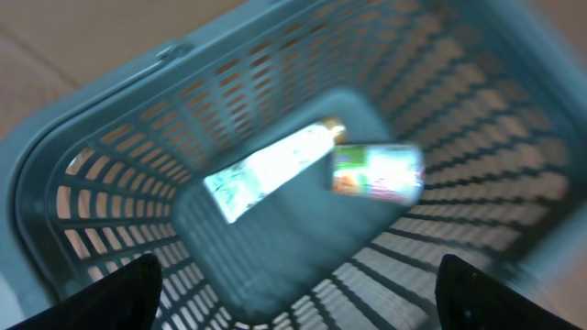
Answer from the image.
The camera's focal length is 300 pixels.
(1) remaining end effector advance to the basket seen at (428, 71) (inches)? Answer in a sentence.
Solution: For the fingertips to be even with the basket, the arm must advance 11 in.
(2) The basket sits on which side of the fingers, left or right? Answer in a sentence.
Solution: Horizontally, the basket is offset from the gripper to the right.
